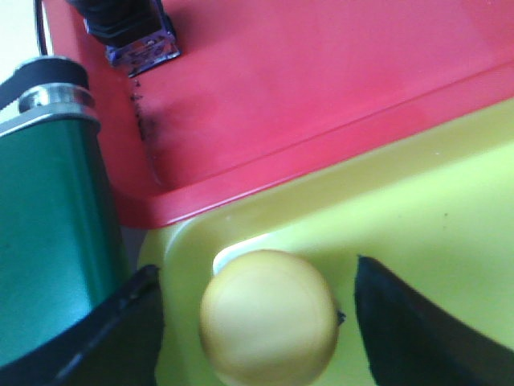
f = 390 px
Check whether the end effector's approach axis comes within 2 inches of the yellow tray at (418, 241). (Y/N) N
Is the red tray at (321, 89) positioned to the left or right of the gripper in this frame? Right
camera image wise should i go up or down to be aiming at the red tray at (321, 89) Up
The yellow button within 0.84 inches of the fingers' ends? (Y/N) Y
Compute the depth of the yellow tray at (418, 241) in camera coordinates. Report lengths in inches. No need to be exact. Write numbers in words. Seven inches
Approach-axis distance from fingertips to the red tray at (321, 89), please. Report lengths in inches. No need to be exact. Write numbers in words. Four inches
